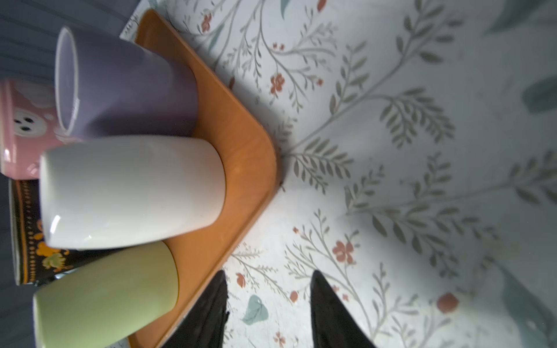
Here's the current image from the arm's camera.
Getting the TCP in line with the white mug near (x=130, y=190) takes 87 millimetres to the left and 20 millimetres up.
The separation between the fingertips and the purple mug near (x=124, y=92) measures 163 millimetres.
In the gripper's forward direction, the gap from the tips to the white mug near (x=130, y=190) measures 46 millimetres.
